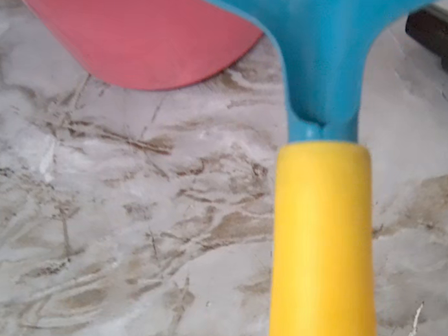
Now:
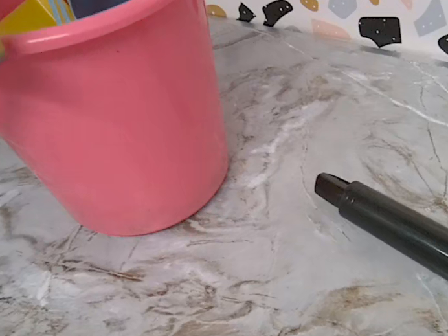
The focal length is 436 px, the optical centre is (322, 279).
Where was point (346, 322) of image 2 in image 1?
[446, 225]
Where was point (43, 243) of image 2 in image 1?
[44, 98]
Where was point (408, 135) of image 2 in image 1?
out of view
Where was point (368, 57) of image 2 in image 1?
out of view
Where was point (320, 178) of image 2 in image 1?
[420, 11]
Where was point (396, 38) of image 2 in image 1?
out of view
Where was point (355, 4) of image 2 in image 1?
out of view
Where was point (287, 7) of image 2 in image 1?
out of view
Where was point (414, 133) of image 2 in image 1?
out of view
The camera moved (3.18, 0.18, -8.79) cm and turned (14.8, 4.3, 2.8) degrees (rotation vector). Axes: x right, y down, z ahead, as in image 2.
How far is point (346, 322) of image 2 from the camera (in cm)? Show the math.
Match in image 1: (446, 225)
Lens distortion: small
With the camera's turn undone = (446, 225) rotated by (-14.8, -4.3, -2.8) degrees = (411, 333)
Parallax in x = 411 - 346 = 65 px
Pixels from centre = 411 - 322 = 89 px
Depth = (focal length × move right - pixels from centre × move ahead) / parallax = (436 × 3.18 - 89 × (-8.79)) / 65 = (1386.48 - (-782.31)) / 65 = 2168.79 / 65 = 33.4 cm
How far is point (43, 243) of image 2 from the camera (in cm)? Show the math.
Match in image 1: (44, 98)
Lens distortion: small, but non-square pixels can throw off triangulation
Depth by eye ≈ 39.3 cm
